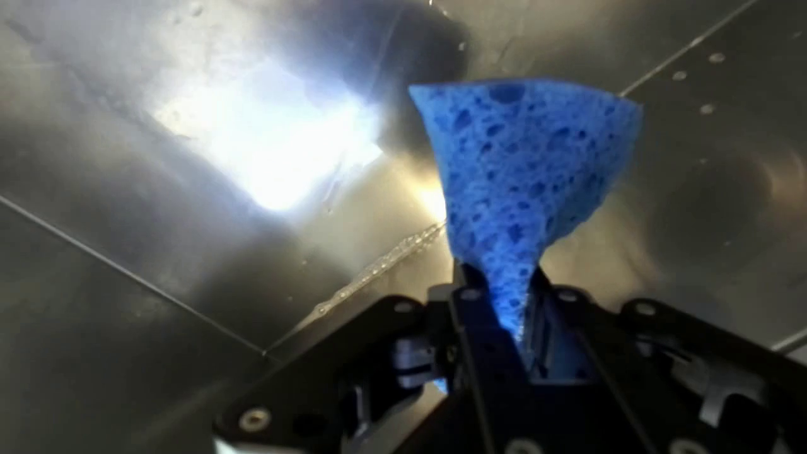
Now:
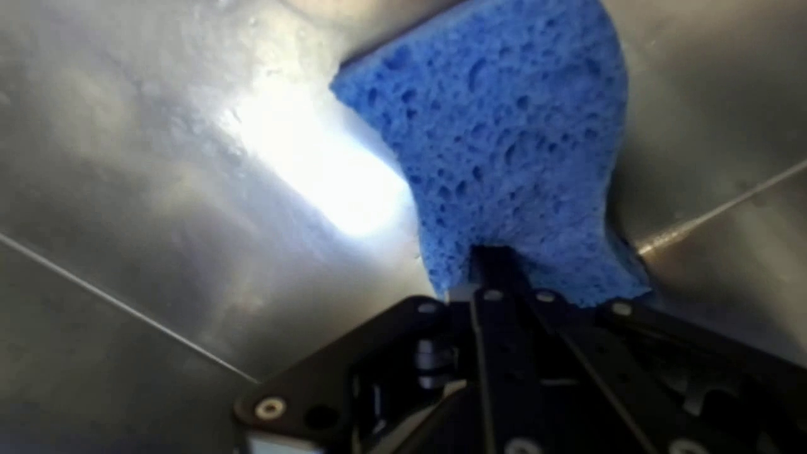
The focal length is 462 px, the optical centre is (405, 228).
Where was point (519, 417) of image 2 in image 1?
on the gripper
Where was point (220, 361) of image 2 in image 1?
[174, 300]
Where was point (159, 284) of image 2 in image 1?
[125, 230]
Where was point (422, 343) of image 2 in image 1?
on the gripper
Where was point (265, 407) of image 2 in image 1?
on the gripper
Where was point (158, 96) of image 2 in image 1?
[137, 74]
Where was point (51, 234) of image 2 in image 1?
[33, 187]
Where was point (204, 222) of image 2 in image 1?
[167, 175]
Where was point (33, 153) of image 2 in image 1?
[27, 117]
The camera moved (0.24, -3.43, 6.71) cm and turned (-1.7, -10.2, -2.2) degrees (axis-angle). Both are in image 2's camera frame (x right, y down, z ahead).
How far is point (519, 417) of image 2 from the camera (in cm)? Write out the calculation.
Match in image 1: it moves with the camera, so can't triangulate
Depth by eye ≈ 7.5 cm
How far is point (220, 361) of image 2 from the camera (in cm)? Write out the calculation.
Match in image 1: (174, 300)
Lens distortion: small
Without the rotation = (174, 300) rotated by (1.7, 10.2, 2.2) degrees = (268, 275)
Parallax in y = 275 - 361 = -86 px
Pixels from centre = 275 - 228 = 47 px
Depth = (focal length × move down - pixels from centre × move ahead) / parallax = (462 × (-3.43) - 47 × 6.71) / (-86) = (-1584.66 - 315.37) / (-86) = -1900.03 / (-86) = 22.1 cm
